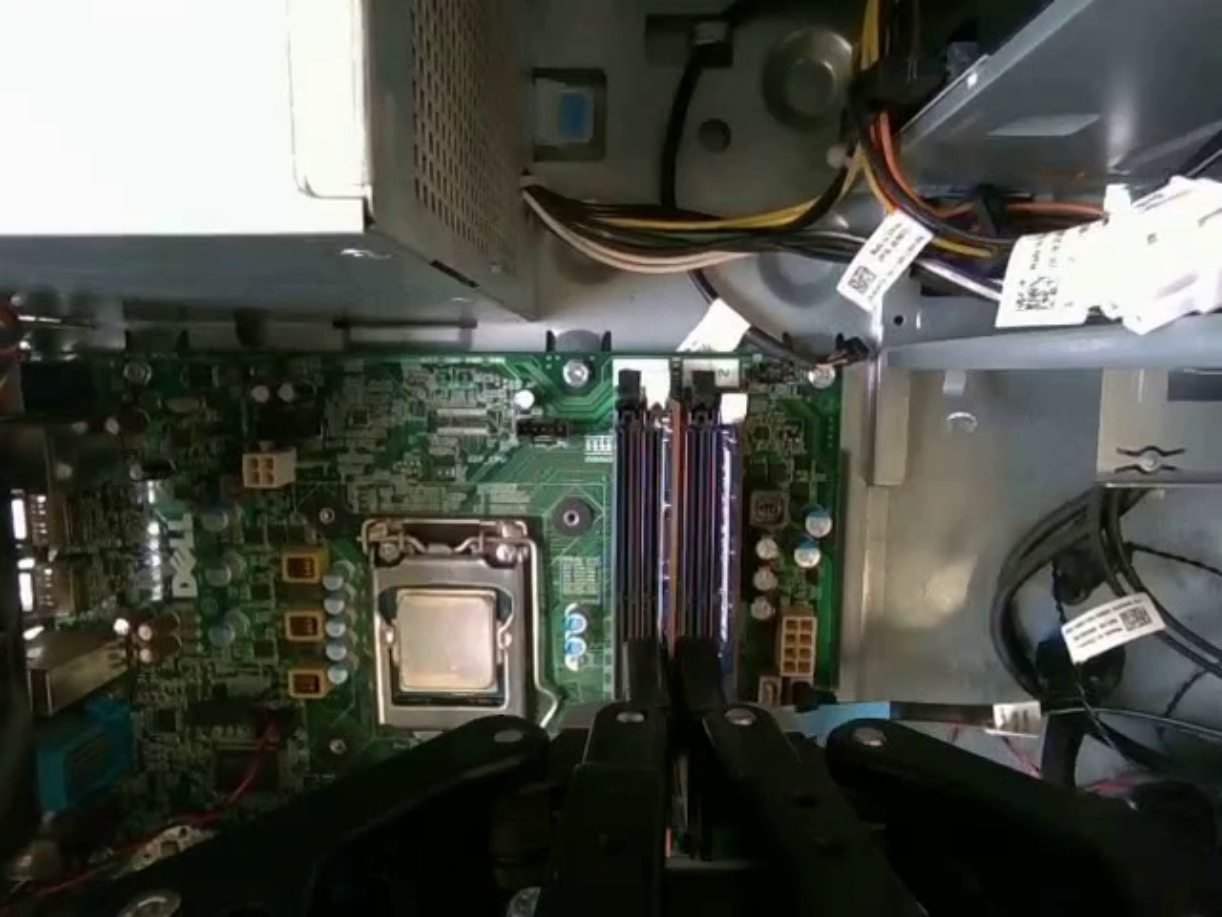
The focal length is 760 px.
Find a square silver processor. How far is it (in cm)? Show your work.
Location: (443, 625)
Edges: (447, 589), (447, 692)
Size in pixels = 692 - 589 = 103 px
Physical size ≈ 3.3 cm
Distance = focal length × physical size / size in pixels = 760 × 3.3 / 103 = 24.3 cm
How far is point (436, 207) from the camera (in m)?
0.11
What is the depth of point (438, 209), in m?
0.11
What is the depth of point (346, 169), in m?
0.08
